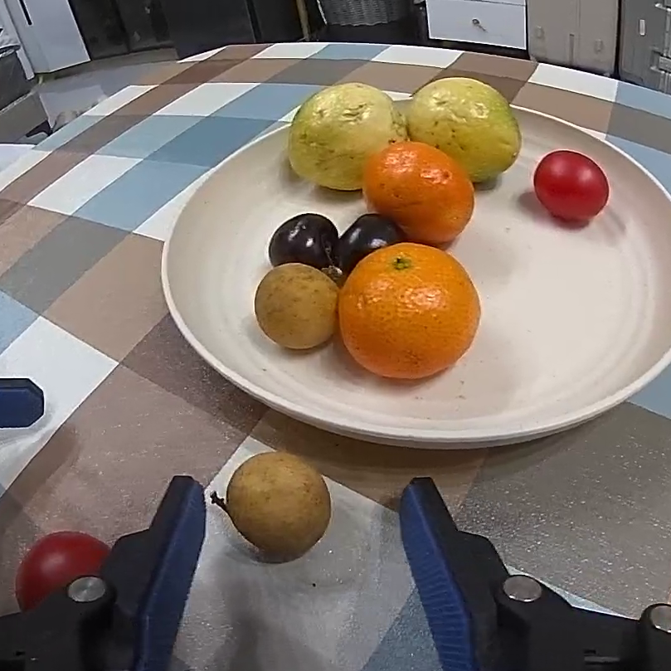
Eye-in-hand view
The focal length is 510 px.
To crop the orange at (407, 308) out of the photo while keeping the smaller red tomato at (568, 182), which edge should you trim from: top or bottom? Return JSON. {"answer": "bottom"}
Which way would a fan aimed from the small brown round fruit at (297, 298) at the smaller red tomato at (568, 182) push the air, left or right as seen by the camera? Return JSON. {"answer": "right"}
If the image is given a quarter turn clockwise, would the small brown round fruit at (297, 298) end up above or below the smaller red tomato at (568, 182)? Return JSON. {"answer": "above"}
